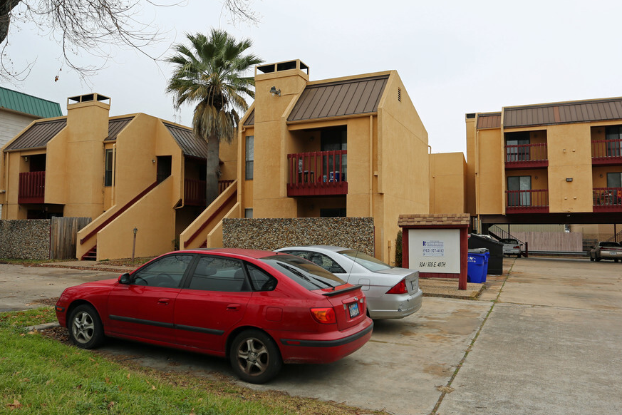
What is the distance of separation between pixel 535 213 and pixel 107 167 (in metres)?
24.5

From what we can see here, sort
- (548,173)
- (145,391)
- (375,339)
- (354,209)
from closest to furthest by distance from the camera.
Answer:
(145,391), (375,339), (354,209), (548,173)

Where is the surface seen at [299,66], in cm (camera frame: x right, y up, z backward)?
(-45, 577, -1883)

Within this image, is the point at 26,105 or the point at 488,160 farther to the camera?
the point at 26,105

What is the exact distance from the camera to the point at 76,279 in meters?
14.7

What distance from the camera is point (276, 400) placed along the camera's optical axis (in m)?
4.54

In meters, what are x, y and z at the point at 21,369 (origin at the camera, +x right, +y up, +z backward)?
(-2.65, -1.48, -4.32)

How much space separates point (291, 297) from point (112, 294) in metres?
2.64

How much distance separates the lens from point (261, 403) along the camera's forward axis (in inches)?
169

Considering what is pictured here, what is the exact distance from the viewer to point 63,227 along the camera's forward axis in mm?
21791

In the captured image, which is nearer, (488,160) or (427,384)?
(427,384)

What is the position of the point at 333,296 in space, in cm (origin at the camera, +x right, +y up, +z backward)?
(26, -101, -522)

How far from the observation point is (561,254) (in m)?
34.3

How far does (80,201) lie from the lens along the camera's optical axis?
78.1ft

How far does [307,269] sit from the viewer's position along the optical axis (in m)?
5.89

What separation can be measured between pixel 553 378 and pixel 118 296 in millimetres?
5495

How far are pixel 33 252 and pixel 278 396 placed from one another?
21155mm

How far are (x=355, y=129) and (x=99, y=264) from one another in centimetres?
1225

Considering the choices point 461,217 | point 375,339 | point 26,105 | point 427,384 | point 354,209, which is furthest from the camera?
point 26,105

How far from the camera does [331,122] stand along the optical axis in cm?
1696

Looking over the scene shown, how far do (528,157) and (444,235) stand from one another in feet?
63.2

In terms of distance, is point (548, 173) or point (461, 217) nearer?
point (461, 217)

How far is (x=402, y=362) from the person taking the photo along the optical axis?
19.8ft
